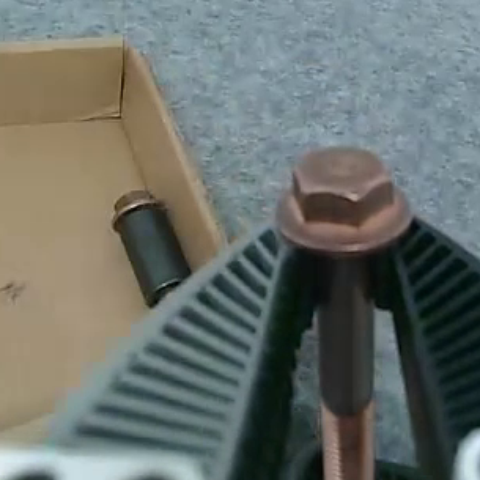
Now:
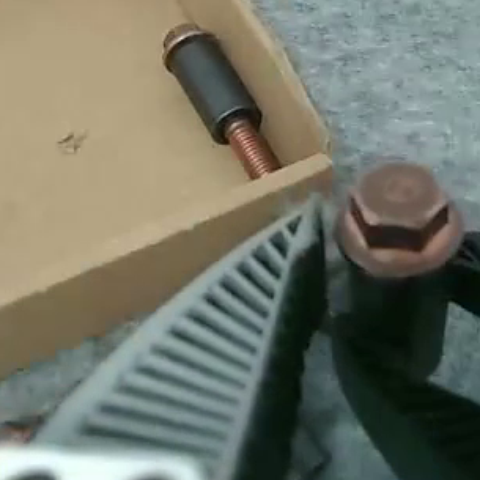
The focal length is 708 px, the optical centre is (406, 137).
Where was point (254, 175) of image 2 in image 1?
hidden
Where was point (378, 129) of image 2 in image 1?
hidden
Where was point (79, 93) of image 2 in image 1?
[26, 242]
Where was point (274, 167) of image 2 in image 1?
hidden
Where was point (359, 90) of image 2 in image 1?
hidden
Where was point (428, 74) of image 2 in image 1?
hidden
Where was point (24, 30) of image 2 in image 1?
out of view
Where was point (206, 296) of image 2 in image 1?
on the gripper
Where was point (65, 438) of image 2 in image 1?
on the gripper
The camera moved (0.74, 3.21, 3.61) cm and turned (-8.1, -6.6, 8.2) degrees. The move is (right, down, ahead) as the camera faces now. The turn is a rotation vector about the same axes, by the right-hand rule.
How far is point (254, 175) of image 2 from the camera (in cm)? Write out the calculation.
Match in image 1: hidden, so can't triangulate
Depth by eye ≈ 22.0 cm
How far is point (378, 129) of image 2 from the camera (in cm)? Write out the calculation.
Match in image 1: hidden, so can't triangulate
Depth by eye ≈ 24.8 cm
